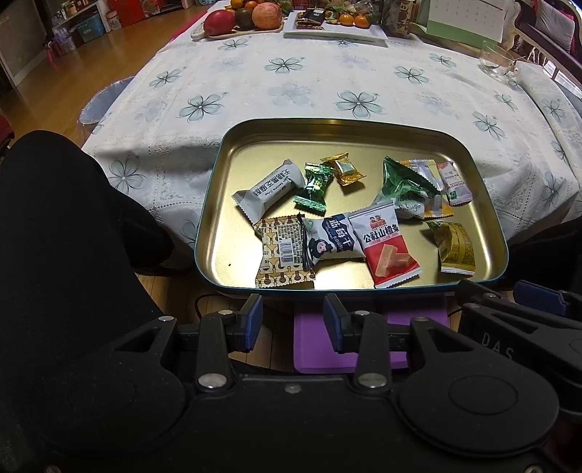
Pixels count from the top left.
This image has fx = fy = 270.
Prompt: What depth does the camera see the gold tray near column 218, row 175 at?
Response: The gold tray near column 218, row 175 sits about 286 mm away.

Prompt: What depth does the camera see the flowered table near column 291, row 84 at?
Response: The flowered table near column 291, row 84 sits about 407 mm away.

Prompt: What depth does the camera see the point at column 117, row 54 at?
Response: The point at column 117, row 54 sits about 1399 mm away.

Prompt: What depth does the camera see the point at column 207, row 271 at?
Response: The point at column 207, row 271 sits about 248 mm away.

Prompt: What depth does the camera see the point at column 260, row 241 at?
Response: The point at column 260, row 241 sits about 267 mm away.

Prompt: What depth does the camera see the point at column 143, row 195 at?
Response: The point at column 143, row 195 sits about 371 mm away.

